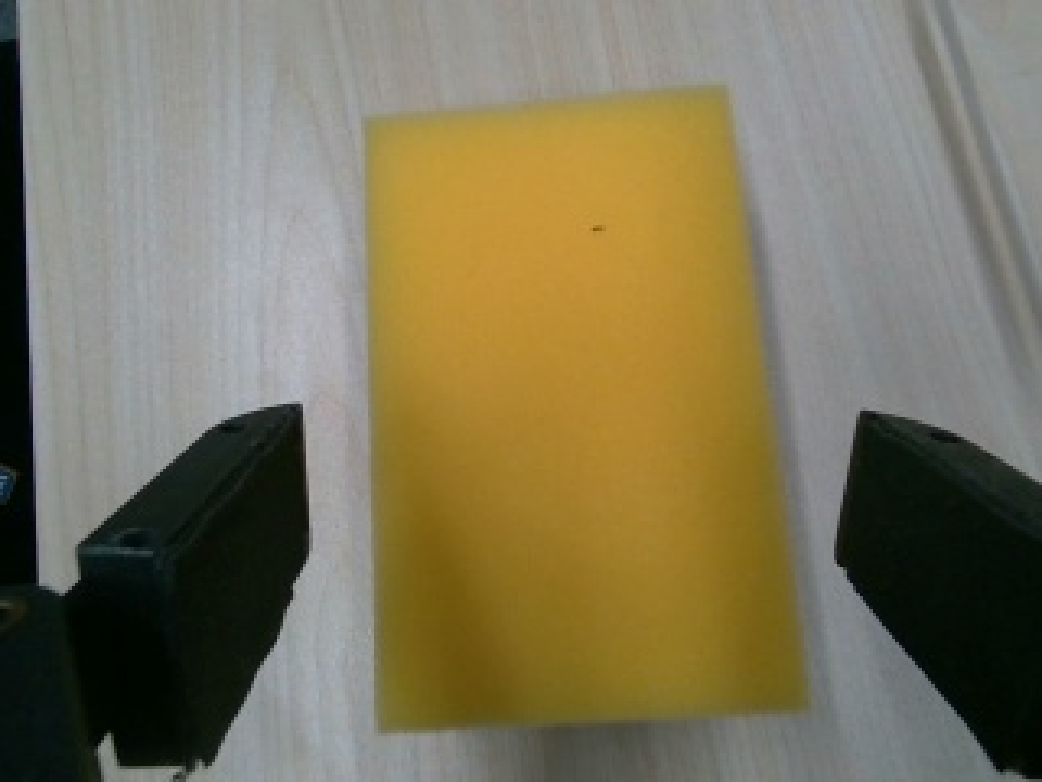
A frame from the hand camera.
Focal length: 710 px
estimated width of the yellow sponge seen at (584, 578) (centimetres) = 7
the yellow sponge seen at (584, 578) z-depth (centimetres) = 12
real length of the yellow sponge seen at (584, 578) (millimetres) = 107
